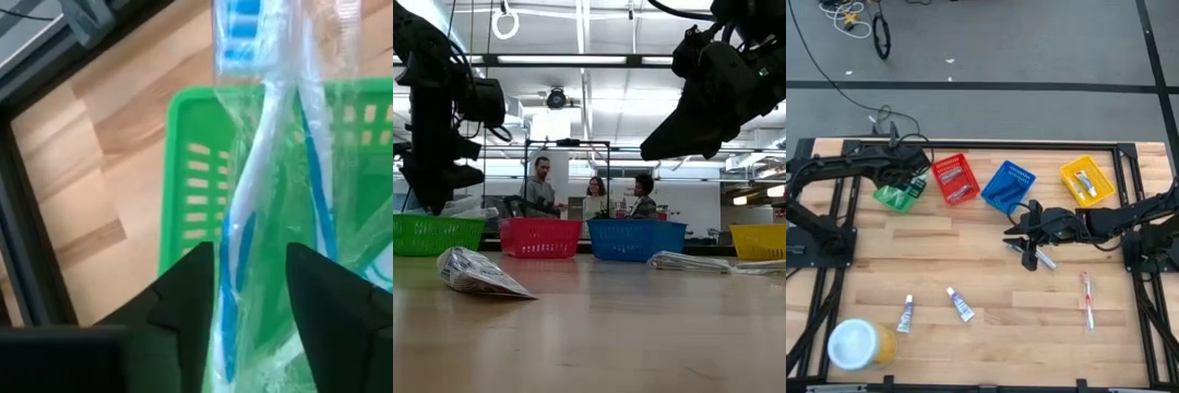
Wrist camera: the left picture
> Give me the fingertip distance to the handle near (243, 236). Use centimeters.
That's about 0.9 cm.
